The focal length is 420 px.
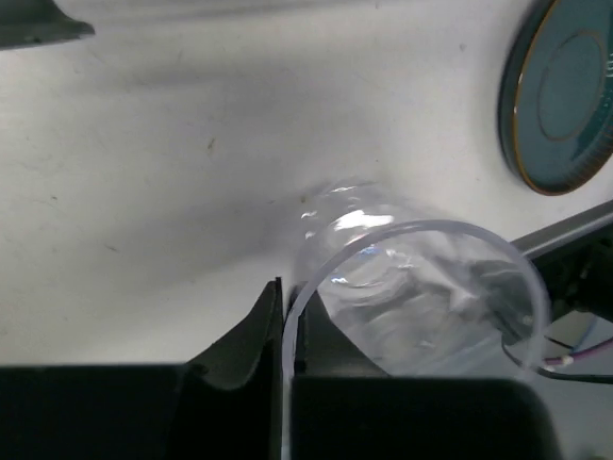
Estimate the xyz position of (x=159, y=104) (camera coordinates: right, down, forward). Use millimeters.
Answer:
(-57, -48, 162)

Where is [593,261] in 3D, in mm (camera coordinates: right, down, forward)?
(240, 26, 341)

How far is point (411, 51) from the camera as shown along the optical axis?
8.20 inches

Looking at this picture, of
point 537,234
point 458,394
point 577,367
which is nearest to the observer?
point 458,394

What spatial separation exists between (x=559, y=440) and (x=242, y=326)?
56.9 cm

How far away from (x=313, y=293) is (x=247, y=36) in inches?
4.24

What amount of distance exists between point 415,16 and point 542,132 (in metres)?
0.130

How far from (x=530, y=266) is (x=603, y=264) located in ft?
0.245

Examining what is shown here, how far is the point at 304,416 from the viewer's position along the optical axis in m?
0.030

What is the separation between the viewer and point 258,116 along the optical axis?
18.2 cm

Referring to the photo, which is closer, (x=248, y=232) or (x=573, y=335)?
(x=248, y=232)

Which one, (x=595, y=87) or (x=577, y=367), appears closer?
(x=595, y=87)

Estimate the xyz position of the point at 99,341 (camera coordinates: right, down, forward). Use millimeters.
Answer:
(-91, 49, 181)

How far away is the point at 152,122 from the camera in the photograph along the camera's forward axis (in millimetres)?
162

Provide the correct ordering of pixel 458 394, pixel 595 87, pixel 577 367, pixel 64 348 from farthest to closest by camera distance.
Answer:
pixel 577 367
pixel 595 87
pixel 64 348
pixel 458 394

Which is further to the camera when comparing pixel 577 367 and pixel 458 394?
pixel 577 367

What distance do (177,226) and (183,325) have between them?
5.0 centimetres

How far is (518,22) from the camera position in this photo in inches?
9.30

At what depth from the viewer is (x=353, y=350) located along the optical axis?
0.278 ft

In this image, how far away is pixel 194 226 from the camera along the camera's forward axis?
185mm

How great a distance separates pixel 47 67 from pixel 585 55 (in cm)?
30.2

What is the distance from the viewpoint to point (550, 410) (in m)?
0.452

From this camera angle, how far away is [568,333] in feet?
1.306
